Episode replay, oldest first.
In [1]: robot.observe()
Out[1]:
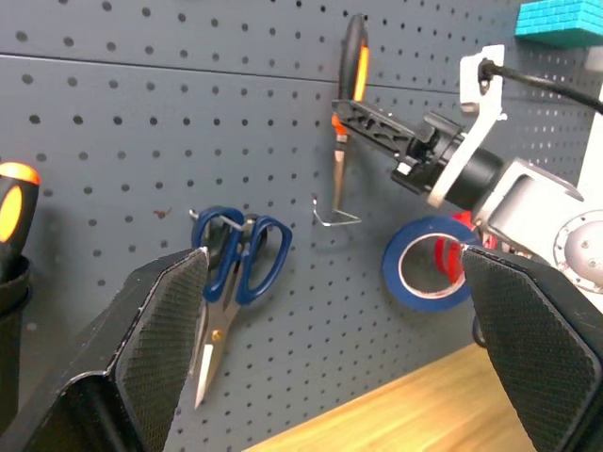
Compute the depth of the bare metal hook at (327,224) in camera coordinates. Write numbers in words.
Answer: Thirty-eight centimetres
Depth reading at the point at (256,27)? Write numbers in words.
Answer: Thirty centimetres
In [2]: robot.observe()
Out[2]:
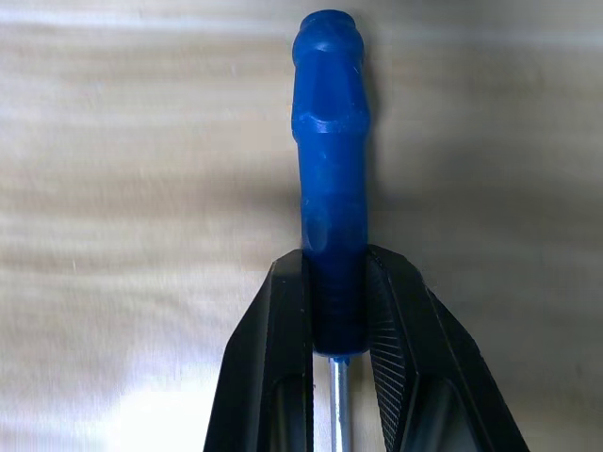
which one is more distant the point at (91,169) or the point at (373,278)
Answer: The point at (91,169)
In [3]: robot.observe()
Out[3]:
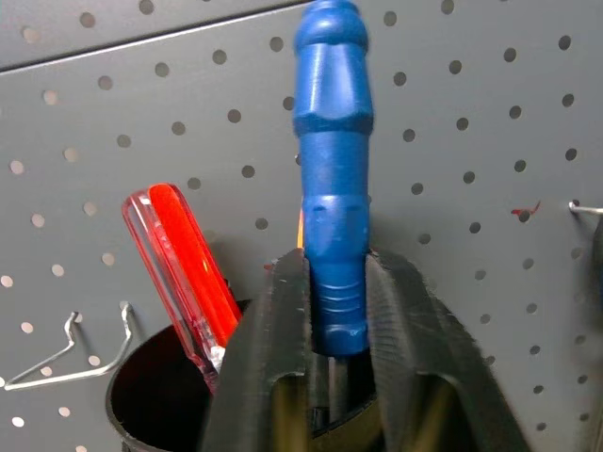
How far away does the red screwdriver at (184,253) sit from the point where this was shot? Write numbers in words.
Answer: Fourteen centimetres
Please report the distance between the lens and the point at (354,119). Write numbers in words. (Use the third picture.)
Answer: Nine centimetres
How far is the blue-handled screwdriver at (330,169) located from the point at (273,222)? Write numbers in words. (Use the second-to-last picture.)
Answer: Three centimetres
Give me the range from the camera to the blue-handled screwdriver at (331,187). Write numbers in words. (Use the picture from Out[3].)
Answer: Nine centimetres
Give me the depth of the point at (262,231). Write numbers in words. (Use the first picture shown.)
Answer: Thirty-two centimetres
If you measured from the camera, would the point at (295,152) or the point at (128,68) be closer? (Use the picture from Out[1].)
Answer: The point at (128,68)
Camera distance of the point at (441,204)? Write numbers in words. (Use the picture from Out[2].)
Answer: Eleven centimetres
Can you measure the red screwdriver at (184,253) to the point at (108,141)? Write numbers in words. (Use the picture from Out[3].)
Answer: Nine centimetres
